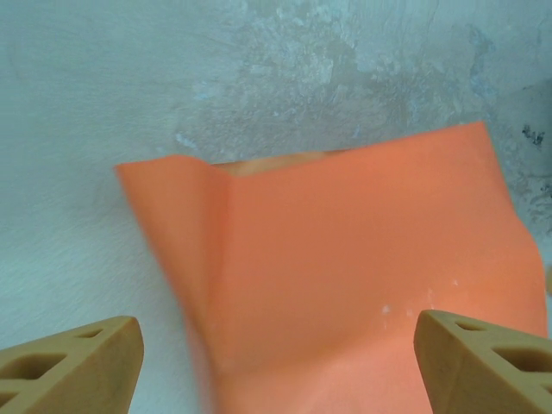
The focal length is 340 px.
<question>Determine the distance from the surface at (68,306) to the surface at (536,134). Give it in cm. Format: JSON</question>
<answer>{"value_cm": 36.5}</answer>
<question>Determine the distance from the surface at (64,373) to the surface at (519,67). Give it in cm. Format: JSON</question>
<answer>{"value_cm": 36.7}</answer>
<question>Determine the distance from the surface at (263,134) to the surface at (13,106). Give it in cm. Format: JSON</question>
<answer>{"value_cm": 11.3}</answer>
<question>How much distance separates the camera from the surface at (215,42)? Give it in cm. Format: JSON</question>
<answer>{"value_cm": 17.6}</answer>
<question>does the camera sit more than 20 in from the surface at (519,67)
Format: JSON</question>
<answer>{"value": false}</answer>
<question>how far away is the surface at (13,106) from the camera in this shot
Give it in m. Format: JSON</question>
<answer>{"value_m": 0.139}</answer>
